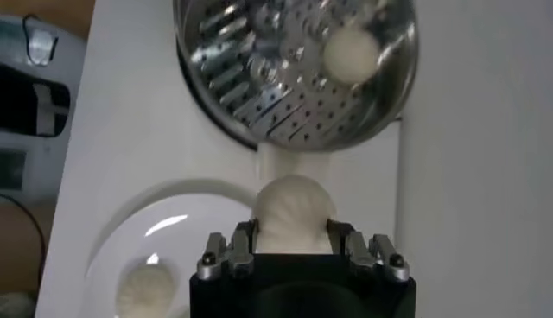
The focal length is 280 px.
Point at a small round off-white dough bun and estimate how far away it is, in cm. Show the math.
Position in the image: (352, 48)
Opposite edges: (346, 83), (355, 27)
Span in the image = √((355 − 346)² + (83 − 27)²) = 57 px
Real span ≈ 7.6 cm
Depth = focal length × real span ÷ span in the image = 280 × 7.6 ÷ 57 = 37.3 cm
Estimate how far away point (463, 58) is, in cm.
49.2
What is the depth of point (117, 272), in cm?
42.2
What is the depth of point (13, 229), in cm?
97.5
